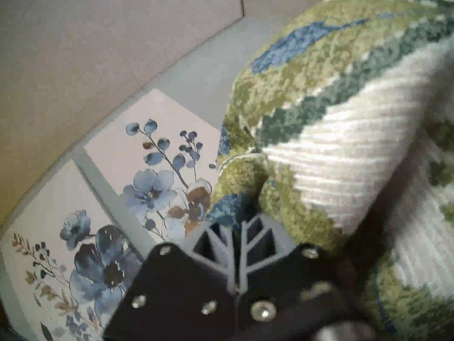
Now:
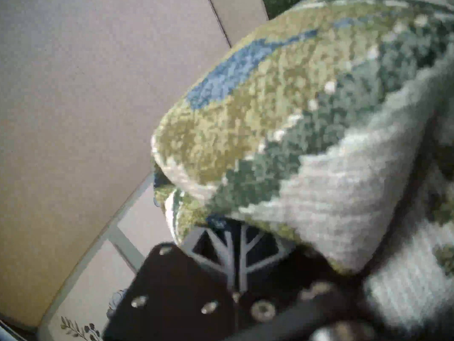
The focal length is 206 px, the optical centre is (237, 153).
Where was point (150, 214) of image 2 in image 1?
[120, 141]
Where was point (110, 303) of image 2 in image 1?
[65, 223]
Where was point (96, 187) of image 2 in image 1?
[67, 103]
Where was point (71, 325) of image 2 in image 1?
[22, 242]
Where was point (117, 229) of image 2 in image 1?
[83, 150]
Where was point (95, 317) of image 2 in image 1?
[47, 238]
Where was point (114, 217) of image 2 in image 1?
[82, 139]
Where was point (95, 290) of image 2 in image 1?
[52, 209]
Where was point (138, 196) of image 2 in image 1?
[110, 121]
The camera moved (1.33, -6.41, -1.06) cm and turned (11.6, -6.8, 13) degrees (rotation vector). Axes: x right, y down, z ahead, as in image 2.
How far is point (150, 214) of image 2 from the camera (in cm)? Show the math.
Match in image 1: (120, 141)
Lens distortion: small
Corrected for the turn = (120, 141) rotated by (-11.6, 6.8, -13) degrees = (153, 205)
Shift in y = 205 - 214 = -9 px, too small to triangulate
Estimated depth ≈ 124.0 cm
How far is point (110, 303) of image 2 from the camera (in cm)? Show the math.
Match in image 1: (65, 223)
Lens distortion: too large to triangulate
Estimated depth ≈ 94.1 cm
